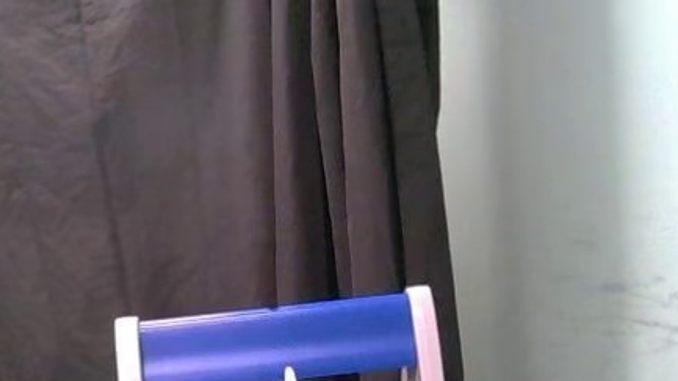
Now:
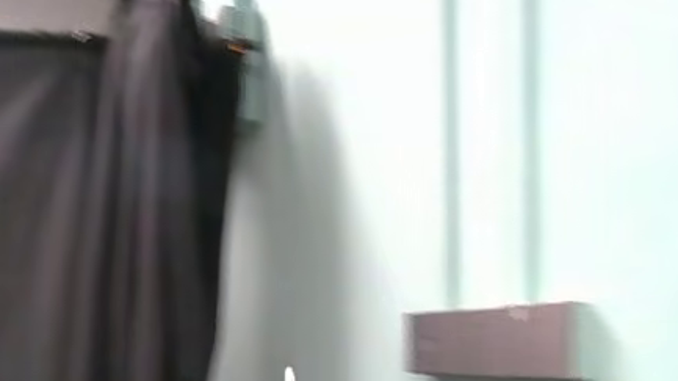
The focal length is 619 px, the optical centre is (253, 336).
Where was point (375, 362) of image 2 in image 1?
[666, 61]
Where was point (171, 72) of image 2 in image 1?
out of view
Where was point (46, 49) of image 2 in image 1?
out of view
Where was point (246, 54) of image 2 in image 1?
out of view
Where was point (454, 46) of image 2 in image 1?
out of view
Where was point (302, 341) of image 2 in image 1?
[549, 76]
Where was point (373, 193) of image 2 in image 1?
out of view
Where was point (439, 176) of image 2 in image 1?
out of view
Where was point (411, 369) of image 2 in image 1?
out of view
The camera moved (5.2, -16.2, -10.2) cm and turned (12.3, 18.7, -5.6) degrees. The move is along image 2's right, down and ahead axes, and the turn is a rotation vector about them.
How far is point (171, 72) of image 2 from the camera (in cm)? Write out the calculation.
Same point in image 1: out of view, so can't triangulate
Depth ≈ 113.5 cm
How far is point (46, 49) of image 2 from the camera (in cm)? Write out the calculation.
Same point in image 1: out of view, so can't triangulate
Depth ≈ 131.0 cm
